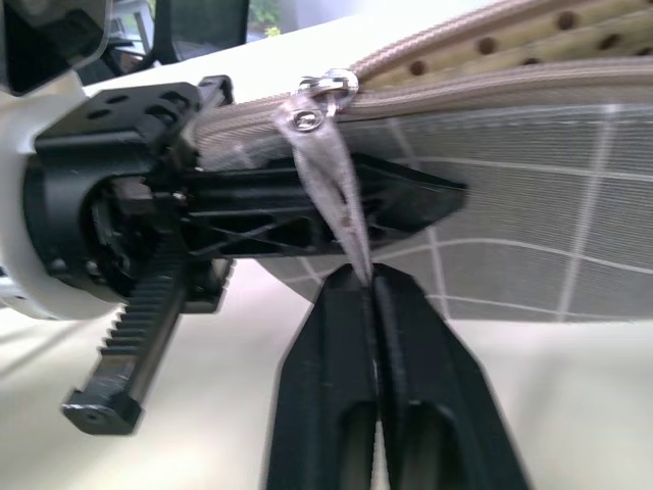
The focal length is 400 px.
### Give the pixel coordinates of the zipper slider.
(315, 87)

